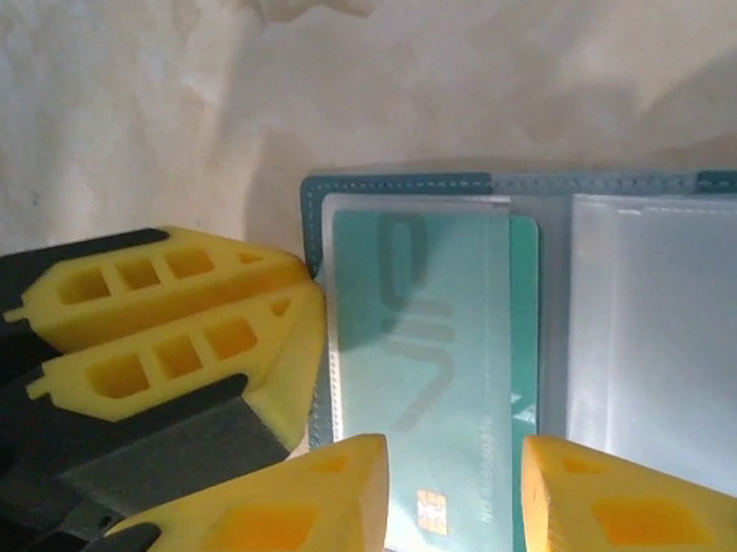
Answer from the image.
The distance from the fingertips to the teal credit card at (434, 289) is 50 millimeters.
